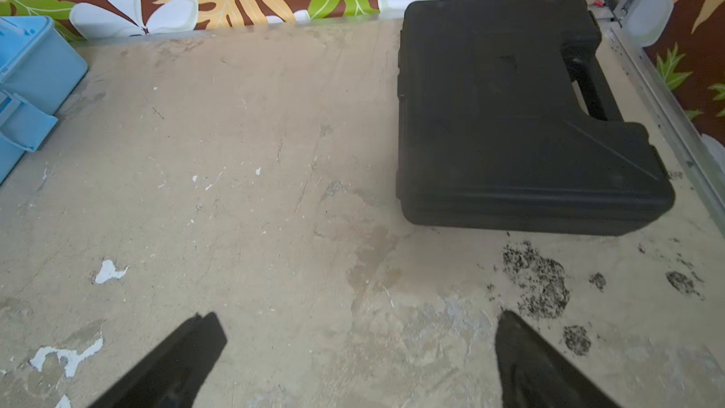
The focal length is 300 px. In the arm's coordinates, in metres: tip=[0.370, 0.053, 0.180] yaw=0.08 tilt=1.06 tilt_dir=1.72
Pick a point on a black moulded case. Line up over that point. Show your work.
Black moulded case: pixel (508, 159)
Spot straight below the gripper: (375, 362)
Error right in the image ≈ 0.110 m
Error up in the image ≈ 0.123 m
Image right, in the arm's axes = (cos(yaw), sin(yaw)) = (cos(0.08), sin(0.08)) = (0.997, 0.080)
Image up, in the arm's axes = (-sin(yaw), cos(yaw)) = (-0.080, 0.997)
Move = error right · image right + error up · image up = 0.110 · (0.997, 0.080) + 0.123 · (-0.080, 0.997) = (0.100, 0.131) m
New position = tip + move = (0.370, 0.053) + (0.100, 0.131) = (0.470, 0.184) m
Distance to move = √(0.100² + 0.131²) = 0.165 m
Lined up already (within 0.02 m)? 0.165 ≥ 0.02, so no
